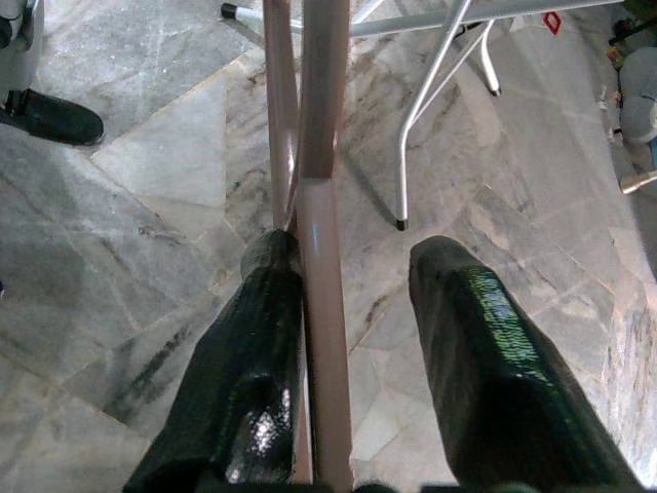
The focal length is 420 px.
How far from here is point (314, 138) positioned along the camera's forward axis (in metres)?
0.084

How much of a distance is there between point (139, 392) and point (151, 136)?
1.458ft

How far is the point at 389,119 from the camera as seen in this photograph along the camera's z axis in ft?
3.271

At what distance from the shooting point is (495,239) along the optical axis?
113.2 cm

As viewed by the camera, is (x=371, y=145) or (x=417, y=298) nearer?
(x=417, y=298)

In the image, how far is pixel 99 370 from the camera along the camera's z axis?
0.677 metres

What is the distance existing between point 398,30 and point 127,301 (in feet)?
2.148

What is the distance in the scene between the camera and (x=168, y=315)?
2.393 ft

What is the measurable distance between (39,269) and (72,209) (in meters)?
0.106

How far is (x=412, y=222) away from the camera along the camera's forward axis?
0.998 m

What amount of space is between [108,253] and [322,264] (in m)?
0.710

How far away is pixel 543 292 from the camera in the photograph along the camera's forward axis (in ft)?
3.974

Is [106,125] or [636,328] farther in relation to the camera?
[636,328]

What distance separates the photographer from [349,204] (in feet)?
3.023

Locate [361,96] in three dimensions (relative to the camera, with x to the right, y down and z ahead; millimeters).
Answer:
(76, -341, 964)

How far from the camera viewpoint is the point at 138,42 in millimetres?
740

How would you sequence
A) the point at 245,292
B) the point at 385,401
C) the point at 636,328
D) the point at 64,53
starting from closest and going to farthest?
the point at 245,292 < the point at 64,53 < the point at 385,401 < the point at 636,328

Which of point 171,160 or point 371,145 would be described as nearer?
point 171,160

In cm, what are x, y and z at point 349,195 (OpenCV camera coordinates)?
(4.5, -10.5, 92.4)

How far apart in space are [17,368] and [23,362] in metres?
0.010

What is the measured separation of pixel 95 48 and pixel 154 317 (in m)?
0.471

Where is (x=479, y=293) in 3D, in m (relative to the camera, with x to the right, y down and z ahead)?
(0.025, 0.008, 0.069)

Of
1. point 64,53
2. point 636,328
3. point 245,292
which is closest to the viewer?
point 245,292
